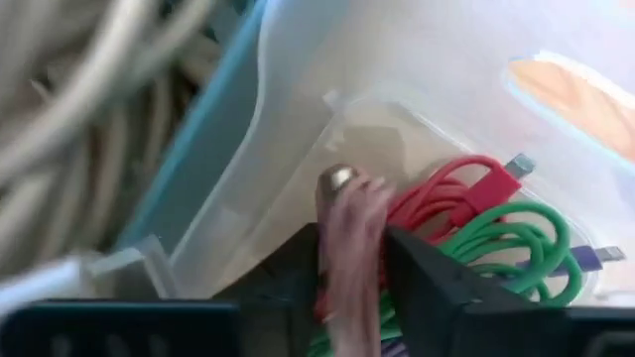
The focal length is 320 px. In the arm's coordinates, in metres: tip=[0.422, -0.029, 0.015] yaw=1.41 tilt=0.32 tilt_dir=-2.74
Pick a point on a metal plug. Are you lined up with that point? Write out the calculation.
Metal plug: at (338, 178)
Going straight down, the gripper lands at: (350, 237)
Gap right in the image ≈ -0.003 m
Gap up in the image ≈ 0.020 m
Image right, in the arm's axes = (cos(yaw), sin(yaw)) = (cos(1.41), sin(1.41)) = (0.160, 0.987)
Image up, in the arm's axes = (-sin(yaw), cos(yaw)) = (-0.987, 0.160)
Move = gap right × image right + gap up × image up = -0.003 × (0.160, 0.987) + 0.020 × (-0.987, 0.160) = (-0.020, 0.000) m
Target = tip + move = (0.422, -0.029) + (-0.020, 0.000) = (0.402, -0.029) m
Length of the move = √((-0.020)² + 0.000²) = 0.02000 m
Lined up (within 0.02 m)? 0.02000 ≥ 0.02, so no
